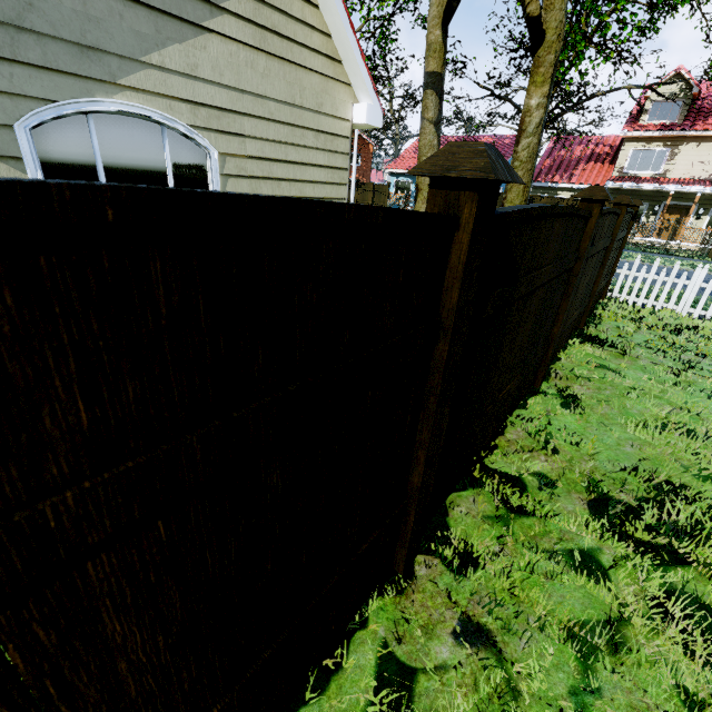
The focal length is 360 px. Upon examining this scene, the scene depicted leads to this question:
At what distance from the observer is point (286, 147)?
541 centimetres

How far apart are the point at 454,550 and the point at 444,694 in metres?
0.77

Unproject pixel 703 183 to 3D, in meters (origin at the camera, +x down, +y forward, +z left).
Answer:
(-9.77, 20.11, -19.64)

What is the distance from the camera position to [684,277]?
7.97m

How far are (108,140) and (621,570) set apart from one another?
584 centimetres

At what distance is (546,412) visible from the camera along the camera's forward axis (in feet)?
12.2

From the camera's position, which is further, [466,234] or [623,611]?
[623,611]

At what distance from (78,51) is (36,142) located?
948 mm

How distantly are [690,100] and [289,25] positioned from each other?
2716 cm

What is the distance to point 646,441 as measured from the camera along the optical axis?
357 centimetres

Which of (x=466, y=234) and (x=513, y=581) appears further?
(x=513, y=581)

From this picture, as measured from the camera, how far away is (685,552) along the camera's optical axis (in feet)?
7.98

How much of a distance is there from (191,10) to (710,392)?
7786mm

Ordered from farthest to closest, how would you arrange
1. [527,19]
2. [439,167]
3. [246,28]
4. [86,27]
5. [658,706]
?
[527,19]
[246,28]
[86,27]
[658,706]
[439,167]

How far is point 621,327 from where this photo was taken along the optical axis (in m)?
6.81

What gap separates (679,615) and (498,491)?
44.9 inches

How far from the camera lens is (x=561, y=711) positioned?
1603 millimetres

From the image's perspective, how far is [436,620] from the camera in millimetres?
1937

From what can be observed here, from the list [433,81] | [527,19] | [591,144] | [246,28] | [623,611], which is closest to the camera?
[623,611]

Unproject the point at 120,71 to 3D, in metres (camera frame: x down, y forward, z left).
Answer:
(-2.91, 3.64, 2.41)

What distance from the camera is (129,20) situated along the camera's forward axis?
11.7 ft

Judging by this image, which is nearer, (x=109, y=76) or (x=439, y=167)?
(x=439, y=167)

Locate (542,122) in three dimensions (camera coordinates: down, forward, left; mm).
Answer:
(-4447, 6793, -3556)
